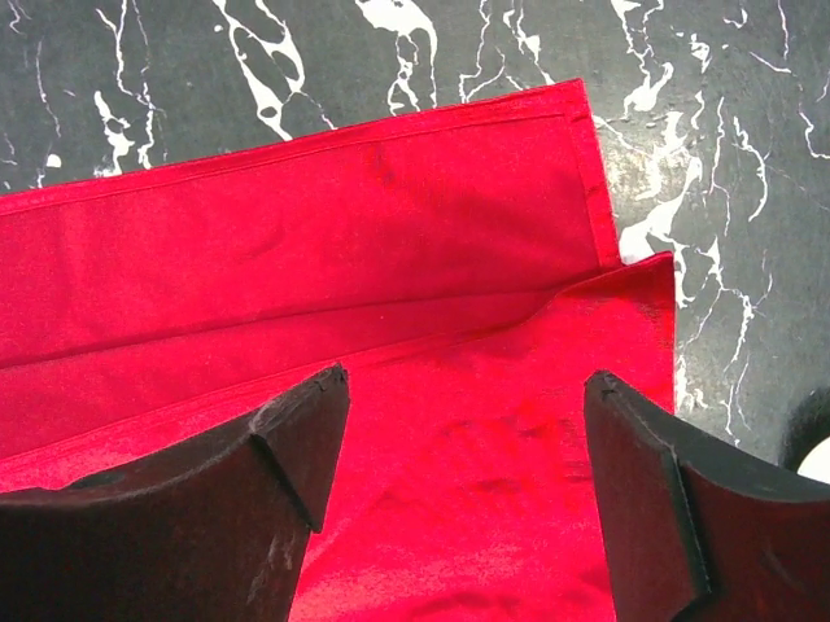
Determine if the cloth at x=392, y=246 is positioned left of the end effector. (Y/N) Y
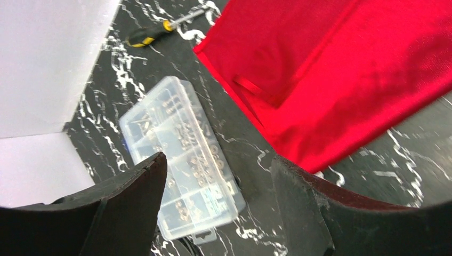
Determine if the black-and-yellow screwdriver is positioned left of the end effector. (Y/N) Y
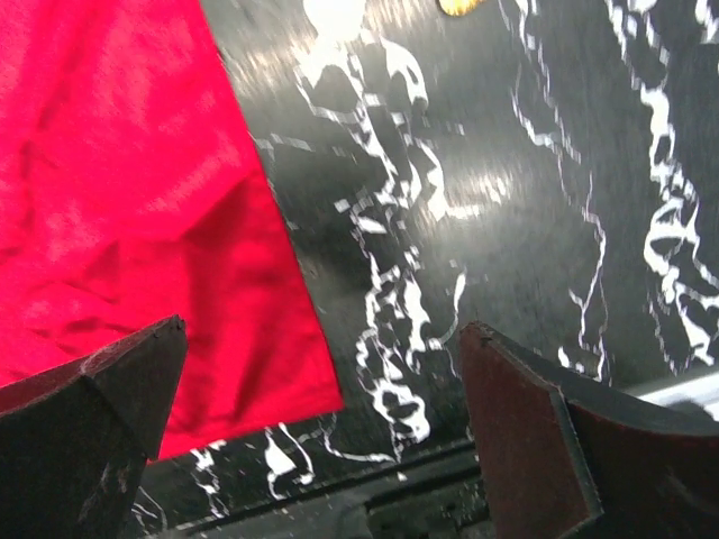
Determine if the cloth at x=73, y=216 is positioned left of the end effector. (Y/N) Y
